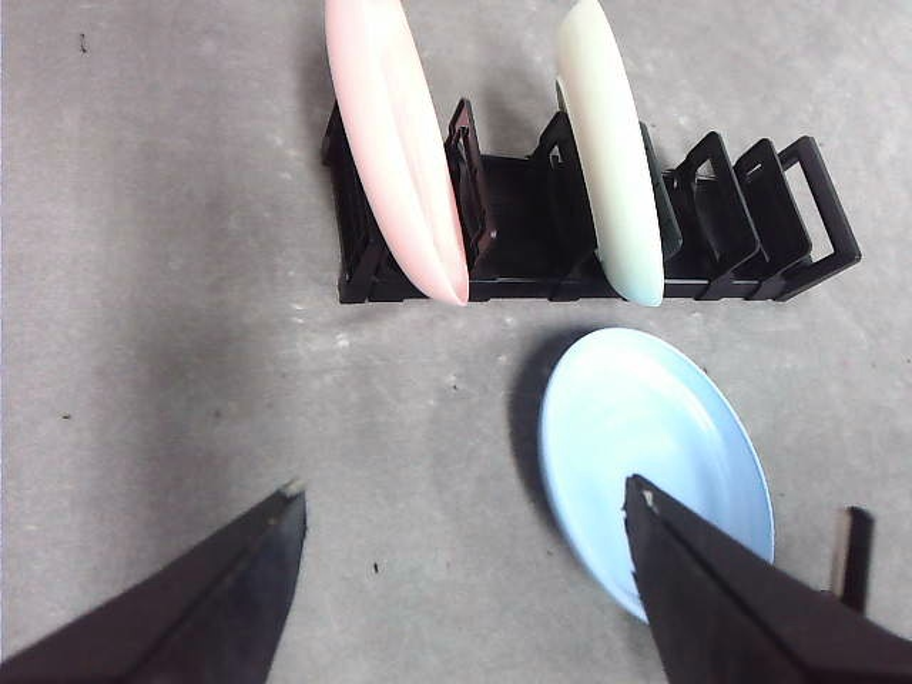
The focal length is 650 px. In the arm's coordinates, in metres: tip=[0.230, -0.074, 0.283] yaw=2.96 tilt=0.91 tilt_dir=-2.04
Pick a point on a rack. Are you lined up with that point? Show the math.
Rack: at (513, 272)
Spot straight below the gripper: (299, 627)
Error right in the image ≈ 0.118 m
Error up in the image ≈ 0.229 m
Image right, in the arm's axes = (cos(yaw), sin(yaw)) = (cos(2.96), sin(2.96)) = (-0.984, 0.181)
Image up, in the arm's axes = (-sin(yaw), cos(yaw)) = (-0.181, -0.984)
Move = error right × image right + error up × image up = 0.118 × (-0.984, 0.181) + 0.229 × (-0.181, -0.984) = (-0.158, -0.204) m
New position = tip + move = (0.230, -0.074) + (-0.158, -0.204) = (0.072, -0.278) m
Length of the move = √((-0.158)² + (-0.204)²) = 0.258 m
Lined up (within 0.02 m)? 0.258 ≥ 0.02, so no
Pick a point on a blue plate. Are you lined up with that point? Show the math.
Blue plate: at (657, 456)
Spot straight below the gripper: (299, 627)
Error right in the image ≈ 0.235 m
Error up in the image ≈ 0.116 m
Image right, in the arm's axes = (cos(yaw), sin(yaw)) = (cos(2.96), sin(2.96)) = (-0.984, 0.181)
Image up, in the arm's axes = (-sin(yaw), cos(yaw)) = (-0.181, -0.984)
Move = error right × image right + error up × image up = 0.235 × (-0.984, 0.181) + 0.116 × (-0.181, -0.984) = (-0.252, -0.072) m
New position = tip + move = (0.230, -0.074) + (-0.252, -0.072) = (-0.022, -0.146) m
Length of the move = √((-0.252)² + (-0.072)²) = 0.262 m
Lined up (within 0.02 m)? 0.262 ≥ 0.02, so no
